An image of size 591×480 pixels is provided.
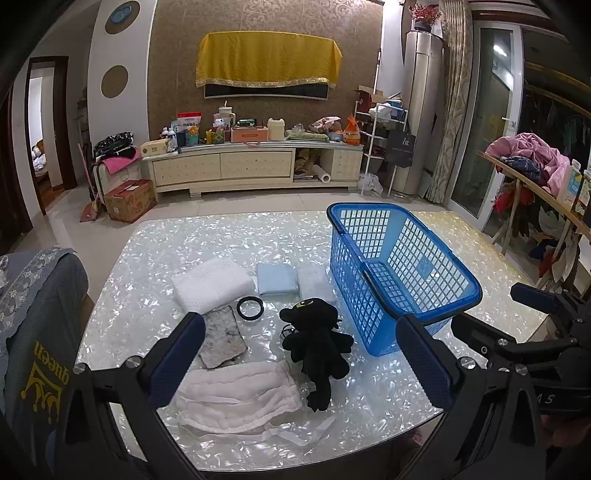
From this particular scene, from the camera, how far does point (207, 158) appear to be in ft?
4.803

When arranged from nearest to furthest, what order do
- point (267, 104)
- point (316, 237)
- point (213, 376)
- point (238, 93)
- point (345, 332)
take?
1. point (213, 376)
2. point (345, 332)
3. point (316, 237)
4. point (238, 93)
5. point (267, 104)

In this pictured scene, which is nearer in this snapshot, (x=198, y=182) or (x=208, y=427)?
(x=208, y=427)

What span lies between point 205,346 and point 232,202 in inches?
56.40

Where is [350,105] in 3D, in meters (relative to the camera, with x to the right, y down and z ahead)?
(0.479, -1.296, 1.743)

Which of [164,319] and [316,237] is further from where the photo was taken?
[316,237]

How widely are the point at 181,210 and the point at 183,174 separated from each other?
0.928ft

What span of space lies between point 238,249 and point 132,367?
0.439m

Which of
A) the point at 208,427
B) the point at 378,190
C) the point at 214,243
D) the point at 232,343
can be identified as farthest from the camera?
the point at 378,190

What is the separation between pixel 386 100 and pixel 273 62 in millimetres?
999

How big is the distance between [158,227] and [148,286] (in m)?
0.224

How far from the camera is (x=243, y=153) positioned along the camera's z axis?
4.978 ft

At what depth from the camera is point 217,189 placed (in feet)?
5.351

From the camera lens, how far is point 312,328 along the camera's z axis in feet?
0.955

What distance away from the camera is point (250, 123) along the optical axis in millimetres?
1428

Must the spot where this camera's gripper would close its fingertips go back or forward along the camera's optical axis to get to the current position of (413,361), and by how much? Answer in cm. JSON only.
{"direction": "back", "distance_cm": 4.8}

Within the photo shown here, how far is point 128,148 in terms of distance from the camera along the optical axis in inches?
51.72

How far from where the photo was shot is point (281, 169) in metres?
1.680

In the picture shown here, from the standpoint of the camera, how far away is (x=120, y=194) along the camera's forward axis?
3.966 ft

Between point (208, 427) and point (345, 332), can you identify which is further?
point (345, 332)

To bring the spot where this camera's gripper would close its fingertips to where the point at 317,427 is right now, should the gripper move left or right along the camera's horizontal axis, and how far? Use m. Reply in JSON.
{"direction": "right", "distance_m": 0.025}

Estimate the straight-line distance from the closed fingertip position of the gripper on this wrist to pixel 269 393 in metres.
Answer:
0.183

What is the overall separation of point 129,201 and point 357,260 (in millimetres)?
1587

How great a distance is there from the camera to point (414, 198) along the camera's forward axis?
203.8 cm

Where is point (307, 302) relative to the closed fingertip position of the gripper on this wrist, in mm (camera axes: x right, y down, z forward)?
(13, 43, 177)

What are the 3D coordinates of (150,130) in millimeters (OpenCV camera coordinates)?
(-1301, -1023, 1479)

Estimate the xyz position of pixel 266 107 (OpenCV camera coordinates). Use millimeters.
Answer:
(-266, -1164, 1612)
